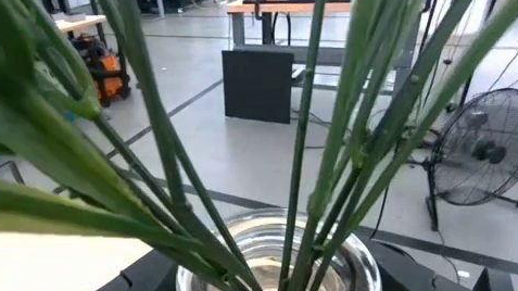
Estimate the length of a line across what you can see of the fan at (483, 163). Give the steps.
True span ≈ 48.0 cm
Endpoints: (467, 103), (493, 199)
Span in the image = √((493 − 467)² + (199 − 103)²) = 99 px
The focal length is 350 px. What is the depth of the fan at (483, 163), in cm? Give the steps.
Depth = focal length × true span ÷ span in the image = 350 × 48.0 ÷ 99 = 169.7 cm
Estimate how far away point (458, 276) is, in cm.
143.0
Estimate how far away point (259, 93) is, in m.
2.651
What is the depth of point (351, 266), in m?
0.088
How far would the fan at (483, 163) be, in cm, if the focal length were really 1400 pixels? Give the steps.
Depth = focal length × true span ÷ span in the image = 1400 × 48.0 ÷ 99 = 678.8 cm
